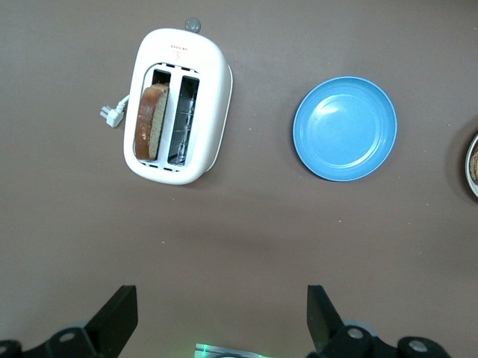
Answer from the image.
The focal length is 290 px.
Operator: Looking at this frame, should the TCP go left to align with the toaster near column 180, row 59? Answer in JSON.
Robot: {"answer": true}
Operator: How far is the toaster near column 180, row 59 in front of your fingers, counting only the direction they point? I need it in cm. Answer in JSON.
Robot: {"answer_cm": 25.4}
Operator: My camera shows the toaster near column 180, row 59; should I move up or down in this frame to point straight at it? Answer in JSON.
Robot: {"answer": "up"}
